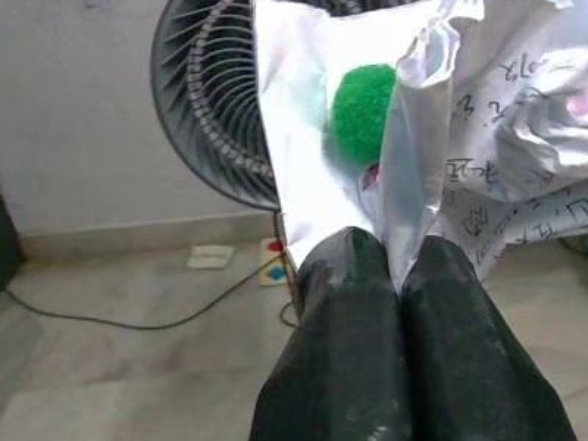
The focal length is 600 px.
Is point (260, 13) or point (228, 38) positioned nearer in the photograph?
point (260, 13)

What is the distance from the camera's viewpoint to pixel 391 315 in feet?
0.22

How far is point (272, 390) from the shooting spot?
0.06 m

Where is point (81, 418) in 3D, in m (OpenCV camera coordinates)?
(-0.376, 0.352, 1.087)

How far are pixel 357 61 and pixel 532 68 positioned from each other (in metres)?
0.04

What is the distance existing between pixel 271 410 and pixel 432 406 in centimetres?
1.7

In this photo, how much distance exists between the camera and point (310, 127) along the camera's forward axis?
12.1 cm

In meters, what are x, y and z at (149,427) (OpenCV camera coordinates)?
(-0.250, 0.359, 1.052)

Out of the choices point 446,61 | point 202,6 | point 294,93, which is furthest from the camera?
point 202,6

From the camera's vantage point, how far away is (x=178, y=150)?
60.1 centimetres

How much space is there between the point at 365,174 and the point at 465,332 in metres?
0.06

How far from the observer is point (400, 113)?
0.09 metres

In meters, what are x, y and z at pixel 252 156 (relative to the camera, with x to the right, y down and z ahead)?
(-0.042, -0.064, 0.608)

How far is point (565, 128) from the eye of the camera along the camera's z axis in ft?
0.31

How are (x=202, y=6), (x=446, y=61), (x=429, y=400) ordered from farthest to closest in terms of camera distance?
(x=202, y=6) > (x=446, y=61) > (x=429, y=400)

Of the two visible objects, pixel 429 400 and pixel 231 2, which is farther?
pixel 231 2

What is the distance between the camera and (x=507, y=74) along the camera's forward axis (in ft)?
0.33

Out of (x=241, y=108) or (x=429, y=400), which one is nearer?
(x=429, y=400)

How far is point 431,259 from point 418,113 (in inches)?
0.84

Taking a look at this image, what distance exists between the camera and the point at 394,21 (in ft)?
0.45

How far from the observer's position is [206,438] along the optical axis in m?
1.01

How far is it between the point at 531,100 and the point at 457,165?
0.02 m

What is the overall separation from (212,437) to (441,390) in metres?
1.03
